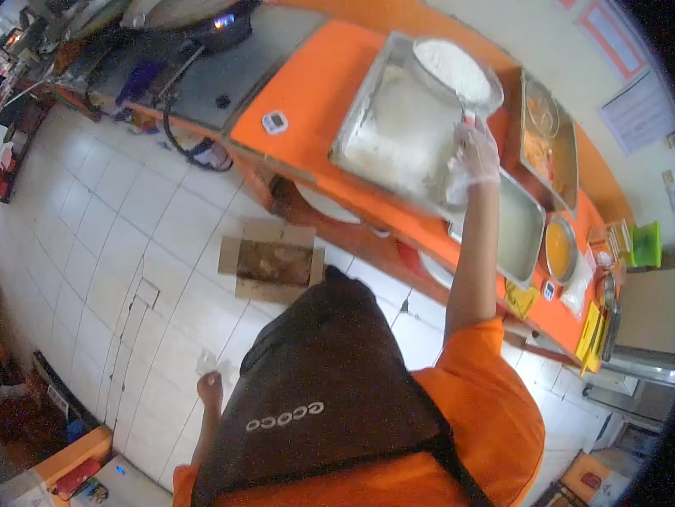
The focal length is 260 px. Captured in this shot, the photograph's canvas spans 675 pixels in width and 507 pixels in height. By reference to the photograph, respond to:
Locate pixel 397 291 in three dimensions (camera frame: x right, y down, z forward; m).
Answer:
(0.376, 0.234, 1.562)

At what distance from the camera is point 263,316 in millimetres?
1447

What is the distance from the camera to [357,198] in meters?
0.647

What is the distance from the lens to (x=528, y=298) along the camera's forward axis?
71.0 cm

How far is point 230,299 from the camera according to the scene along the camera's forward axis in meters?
1.417

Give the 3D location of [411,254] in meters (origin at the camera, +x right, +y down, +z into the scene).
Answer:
(0.430, 0.007, 1.460)

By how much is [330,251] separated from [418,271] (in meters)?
0.538

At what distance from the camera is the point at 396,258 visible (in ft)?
4.834

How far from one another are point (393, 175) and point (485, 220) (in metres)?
0.367

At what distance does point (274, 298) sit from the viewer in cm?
120.6

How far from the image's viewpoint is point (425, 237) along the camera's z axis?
0.646m

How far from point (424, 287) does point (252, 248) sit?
40.82 inches

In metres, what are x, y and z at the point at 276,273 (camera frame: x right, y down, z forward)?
(-0.287, 0.093, 1.207)

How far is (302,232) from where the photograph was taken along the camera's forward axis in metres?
1.295

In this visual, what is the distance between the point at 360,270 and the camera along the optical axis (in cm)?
154.0

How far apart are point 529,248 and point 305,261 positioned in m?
0.960

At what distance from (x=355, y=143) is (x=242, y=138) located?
0.309m
